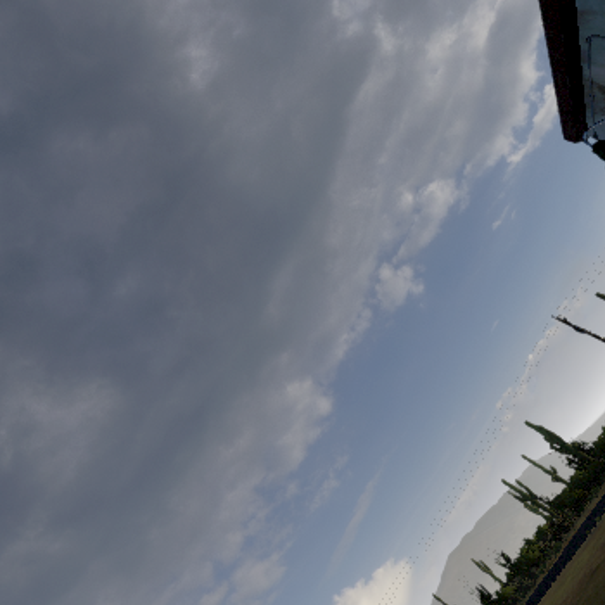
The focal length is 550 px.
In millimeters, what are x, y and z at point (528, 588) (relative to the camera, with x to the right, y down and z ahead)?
(14860, 19301, 35855)

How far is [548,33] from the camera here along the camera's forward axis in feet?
18.0

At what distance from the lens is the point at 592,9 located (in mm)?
5039

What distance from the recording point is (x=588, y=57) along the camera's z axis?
18.6ft

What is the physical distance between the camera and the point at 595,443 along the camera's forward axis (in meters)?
61.7

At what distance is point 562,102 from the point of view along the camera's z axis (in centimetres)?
661

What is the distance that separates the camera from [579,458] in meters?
62.0

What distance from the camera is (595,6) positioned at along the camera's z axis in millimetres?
4975

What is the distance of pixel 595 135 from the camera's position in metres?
7.14

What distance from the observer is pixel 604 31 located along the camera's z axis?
5.23m
